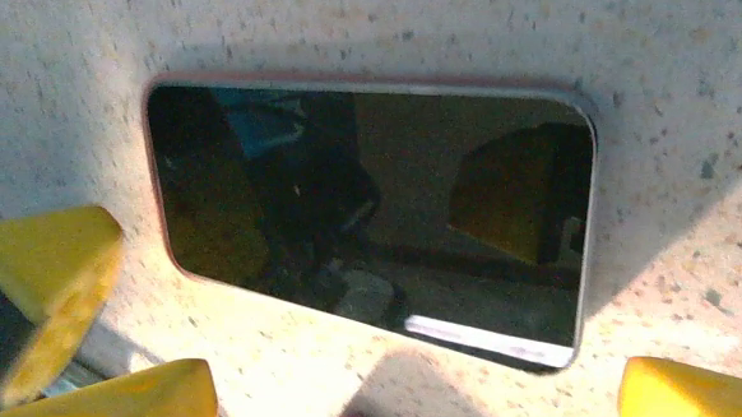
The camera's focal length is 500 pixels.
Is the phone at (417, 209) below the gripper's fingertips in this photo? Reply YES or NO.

NO.

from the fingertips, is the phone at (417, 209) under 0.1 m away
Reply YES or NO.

YES.

